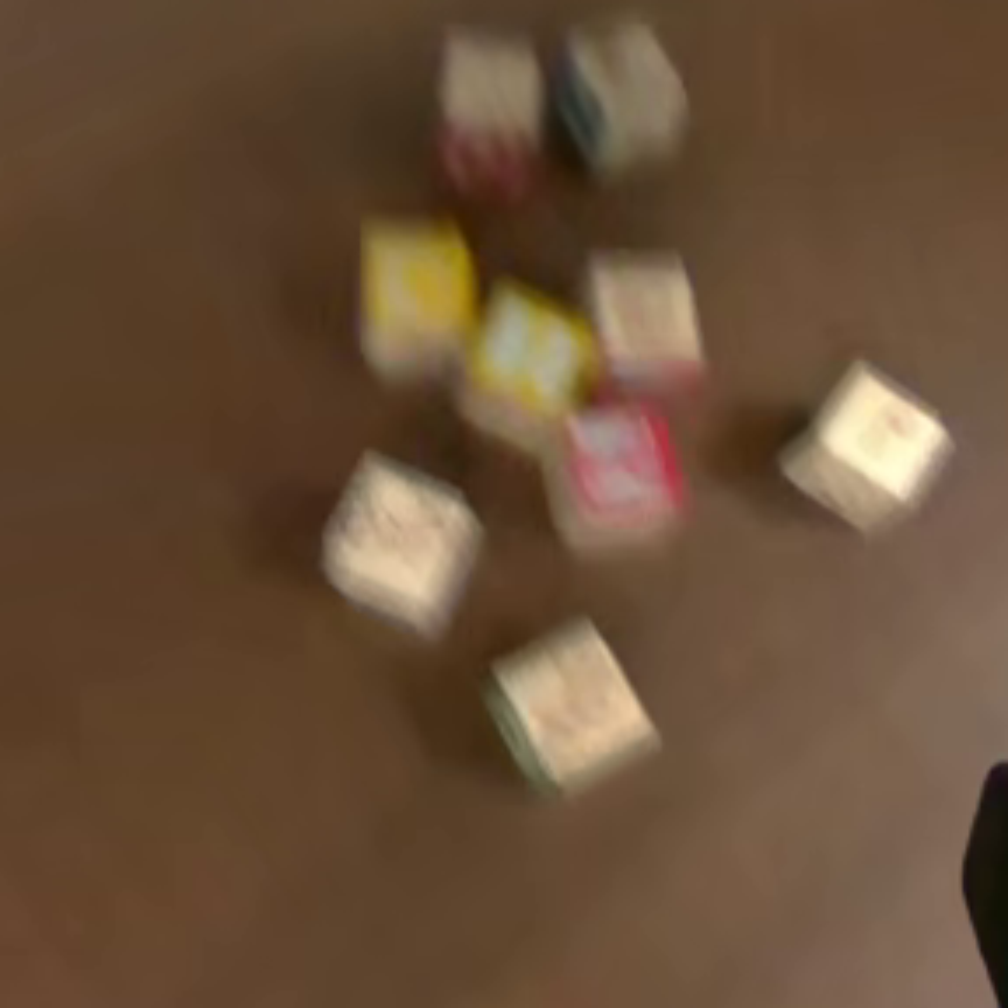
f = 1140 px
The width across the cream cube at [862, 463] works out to 4 centimetres.
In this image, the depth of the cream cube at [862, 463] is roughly 33 centimetres.
